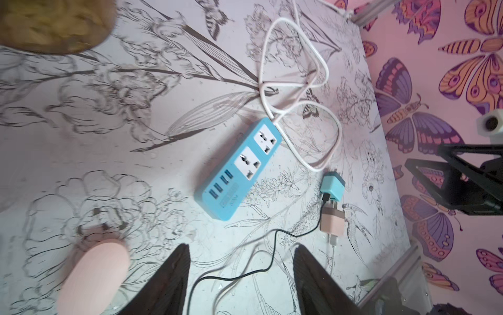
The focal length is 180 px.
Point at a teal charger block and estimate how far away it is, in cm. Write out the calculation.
Pixel: (332, 183)
Edges: (322, 182), (344, 189)
Size in the image = √((344 - 322)² + (189 - 182)²) = 23 px
Actual size ≈ 4.8 cm
Depth = focal length · actual size / size in the image = 180 · 4.8 / 23 = 37.6 cm
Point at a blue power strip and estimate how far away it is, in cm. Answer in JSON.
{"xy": [222, 192], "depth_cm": 22.1}
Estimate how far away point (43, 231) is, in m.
0.159
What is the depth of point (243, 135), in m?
0.288
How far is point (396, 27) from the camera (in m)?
0.567
